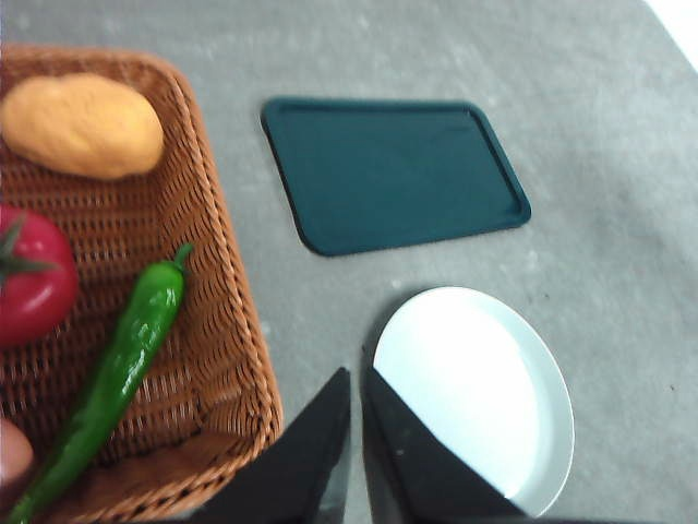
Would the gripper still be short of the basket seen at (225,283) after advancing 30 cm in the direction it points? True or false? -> false
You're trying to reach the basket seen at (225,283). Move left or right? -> left
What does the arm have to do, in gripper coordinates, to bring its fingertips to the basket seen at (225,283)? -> left: 8.2 cm / down: 4.8 cm / forward: 17.6 cm
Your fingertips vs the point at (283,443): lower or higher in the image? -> higher
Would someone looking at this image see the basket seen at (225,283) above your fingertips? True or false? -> true
